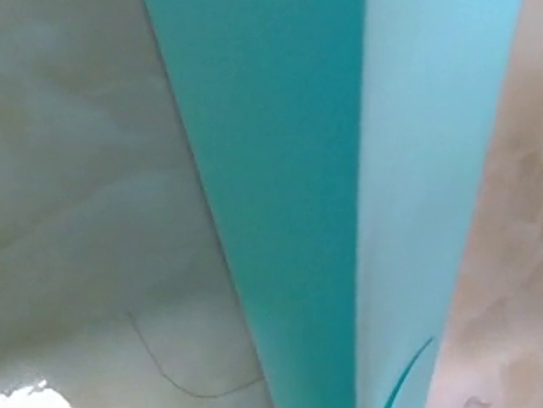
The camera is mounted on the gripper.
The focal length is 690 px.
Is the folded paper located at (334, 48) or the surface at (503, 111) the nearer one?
folded paper located at (334, 48)
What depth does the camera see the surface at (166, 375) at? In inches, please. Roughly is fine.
5
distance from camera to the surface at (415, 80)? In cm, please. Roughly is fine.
14
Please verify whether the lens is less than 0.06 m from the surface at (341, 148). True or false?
false
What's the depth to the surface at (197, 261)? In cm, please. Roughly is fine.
12
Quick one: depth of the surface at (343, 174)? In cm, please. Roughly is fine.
13
